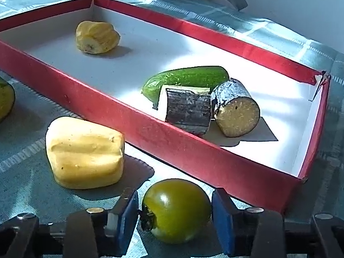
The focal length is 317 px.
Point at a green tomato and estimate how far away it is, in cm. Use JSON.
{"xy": [175, 210], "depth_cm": 14.4}
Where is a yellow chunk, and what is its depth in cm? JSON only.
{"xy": [83, 153], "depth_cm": 17.6}
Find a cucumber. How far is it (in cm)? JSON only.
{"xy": [186, 81], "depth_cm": 24.7}
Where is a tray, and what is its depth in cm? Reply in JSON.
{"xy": [135, 121], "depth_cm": 19.9}
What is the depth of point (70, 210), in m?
0.163
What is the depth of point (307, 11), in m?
0.670
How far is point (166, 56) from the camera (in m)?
0.336
